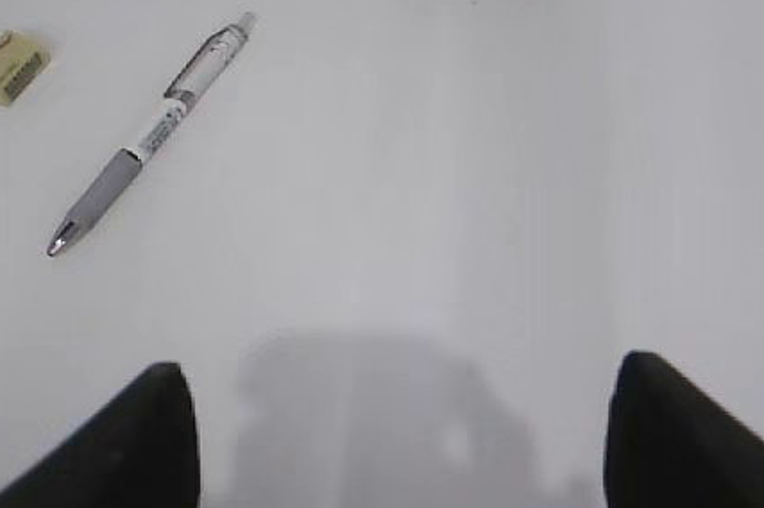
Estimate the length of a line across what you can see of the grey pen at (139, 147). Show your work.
Physical span: about 15.1 cm
Opposite edges: (51, 257), (249, 12)
Apparent span = sqrt((249 - 51)^2 + (257 - 12)^2) = 315 px
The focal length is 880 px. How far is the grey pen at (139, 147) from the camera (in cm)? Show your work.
Distance = focal length * physical span / apparent span = 880 * 15.1 / 315 = 42.2 cm
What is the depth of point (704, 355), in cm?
34.5
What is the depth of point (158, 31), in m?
0.425
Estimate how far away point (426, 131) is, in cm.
39.6
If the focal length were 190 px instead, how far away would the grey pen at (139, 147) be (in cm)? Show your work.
Distance = focal length * physical span / apparent span = 190 * 15.1 / 315 = 9.1 cm
